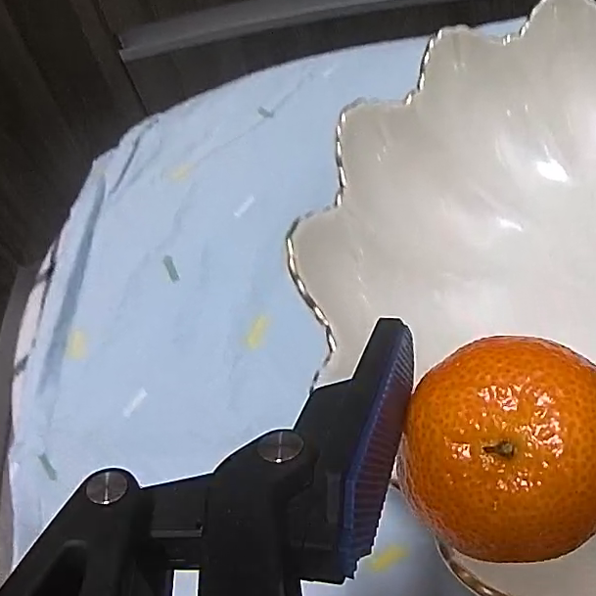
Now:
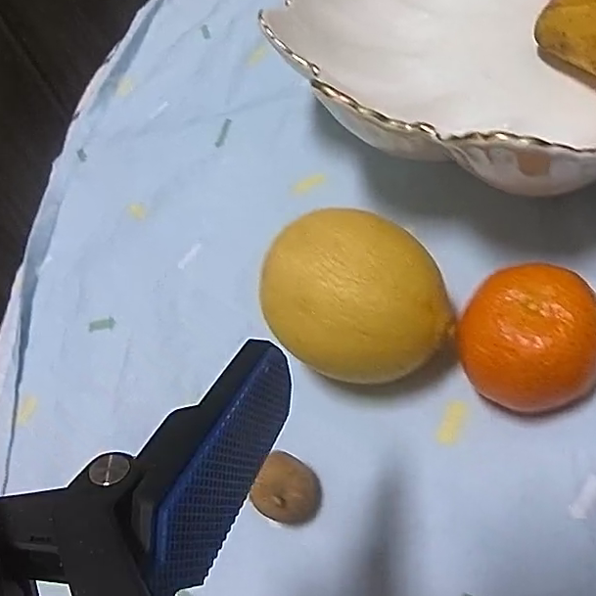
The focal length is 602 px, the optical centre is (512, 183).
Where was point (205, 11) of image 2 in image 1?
[160, 228]
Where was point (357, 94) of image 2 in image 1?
hidden
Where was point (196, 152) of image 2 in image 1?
hidden
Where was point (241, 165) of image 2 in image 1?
hidden
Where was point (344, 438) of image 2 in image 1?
out of view
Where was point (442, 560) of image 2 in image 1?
out of view
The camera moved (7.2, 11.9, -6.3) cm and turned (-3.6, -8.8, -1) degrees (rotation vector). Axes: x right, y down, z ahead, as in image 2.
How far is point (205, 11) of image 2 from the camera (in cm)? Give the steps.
Same point in image 1: (160, 228)
Lens distortion: too large to triangulate
Estimated depth ≈ 35.8 cm
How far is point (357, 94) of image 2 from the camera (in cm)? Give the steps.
Same point in image 1: hidden, so can't triangulate
Estimated depth ≈ 23.1 cm
